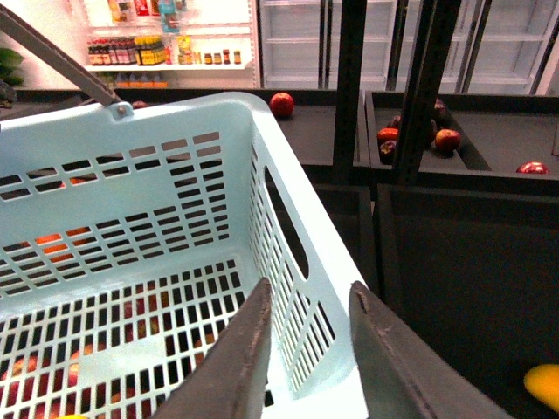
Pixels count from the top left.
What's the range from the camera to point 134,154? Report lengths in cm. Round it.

32 centimetres.

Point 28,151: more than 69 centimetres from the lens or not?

No.

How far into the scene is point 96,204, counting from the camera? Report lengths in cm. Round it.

34 centimetres.

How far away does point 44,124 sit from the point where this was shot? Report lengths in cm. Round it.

28 centimetres.

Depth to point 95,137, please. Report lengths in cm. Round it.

30 centimetres.

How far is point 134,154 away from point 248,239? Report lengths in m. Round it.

0.16 metres.

